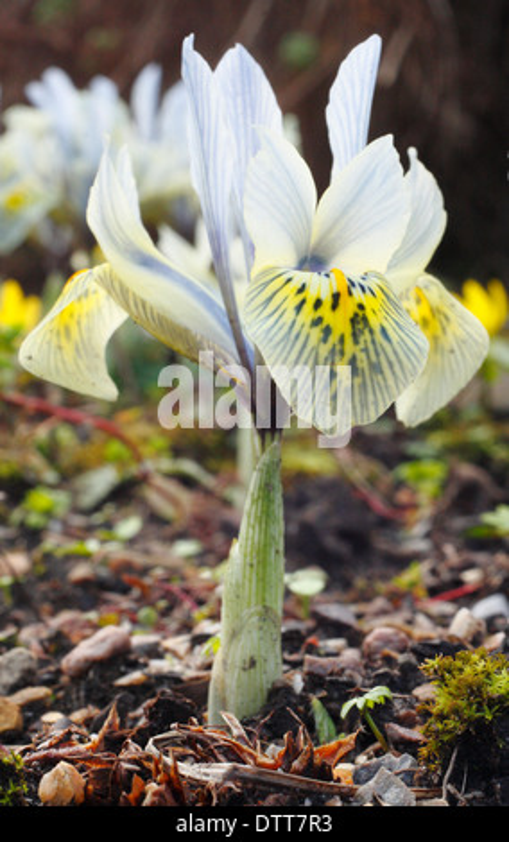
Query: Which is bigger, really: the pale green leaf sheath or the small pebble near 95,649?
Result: the pale green leaf sheath
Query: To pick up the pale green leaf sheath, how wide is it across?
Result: 0.9 centimeters
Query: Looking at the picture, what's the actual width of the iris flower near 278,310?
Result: 6.3 centimeters
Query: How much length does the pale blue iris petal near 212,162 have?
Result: 4.3 centimeters
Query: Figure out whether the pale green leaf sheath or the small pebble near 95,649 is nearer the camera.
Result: the pale green leaf sheath
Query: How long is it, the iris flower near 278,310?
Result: 9.9 centimeters
